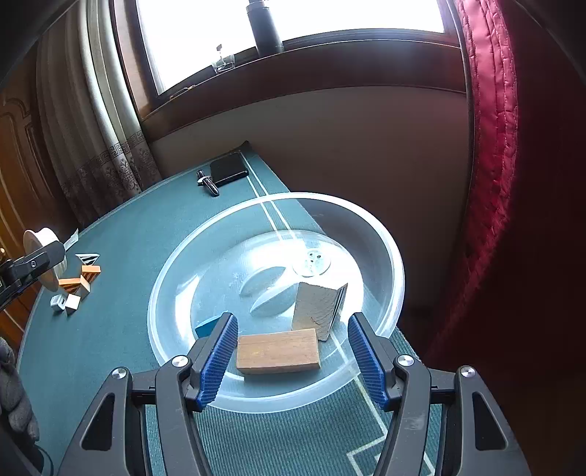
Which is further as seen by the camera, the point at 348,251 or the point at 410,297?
the point at 410,297

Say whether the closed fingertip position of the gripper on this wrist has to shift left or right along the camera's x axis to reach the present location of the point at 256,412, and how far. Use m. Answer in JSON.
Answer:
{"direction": "left", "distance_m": 0.022}

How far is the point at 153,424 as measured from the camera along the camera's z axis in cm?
12.3

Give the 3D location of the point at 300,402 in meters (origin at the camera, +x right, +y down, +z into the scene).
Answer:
(0.004, 0.079, 0.106)

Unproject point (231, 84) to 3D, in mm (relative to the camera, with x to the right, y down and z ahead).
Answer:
(-164, -454, 445)

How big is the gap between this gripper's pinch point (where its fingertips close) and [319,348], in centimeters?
4.7

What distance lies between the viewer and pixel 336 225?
9.34 inches

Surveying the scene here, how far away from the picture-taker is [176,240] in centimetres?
31.0

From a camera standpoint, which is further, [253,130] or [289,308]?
[253,130]

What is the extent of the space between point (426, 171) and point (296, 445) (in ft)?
1.862

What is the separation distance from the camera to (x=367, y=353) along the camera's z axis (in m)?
0.085

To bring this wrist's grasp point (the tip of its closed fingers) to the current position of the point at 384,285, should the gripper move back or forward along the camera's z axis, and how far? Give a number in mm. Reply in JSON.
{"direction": "forward", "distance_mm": 37}

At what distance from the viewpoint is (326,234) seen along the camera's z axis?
0.807 ft

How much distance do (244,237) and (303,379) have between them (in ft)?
0.598

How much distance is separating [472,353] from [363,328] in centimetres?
49.0

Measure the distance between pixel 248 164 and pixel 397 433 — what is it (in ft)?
1.669

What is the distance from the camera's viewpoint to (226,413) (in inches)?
5.19

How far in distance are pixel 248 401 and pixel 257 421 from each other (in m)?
0.038

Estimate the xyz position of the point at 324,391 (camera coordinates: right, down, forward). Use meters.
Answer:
(0.017, 0.073, 0.107)

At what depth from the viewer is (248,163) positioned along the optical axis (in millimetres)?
467

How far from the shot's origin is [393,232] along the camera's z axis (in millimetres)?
607

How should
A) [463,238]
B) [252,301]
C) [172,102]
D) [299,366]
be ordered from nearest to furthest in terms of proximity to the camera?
[299,366] → [252,301] → [463,238] → [172,102]

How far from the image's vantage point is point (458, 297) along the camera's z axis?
37.1cm

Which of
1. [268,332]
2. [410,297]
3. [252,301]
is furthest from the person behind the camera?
[410,297]

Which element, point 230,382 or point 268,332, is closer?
point 230,382

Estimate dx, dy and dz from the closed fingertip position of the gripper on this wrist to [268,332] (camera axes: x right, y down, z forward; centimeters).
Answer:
(-2.2, 2.4, 4.7)

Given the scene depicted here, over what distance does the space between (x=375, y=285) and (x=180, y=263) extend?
19.8cm
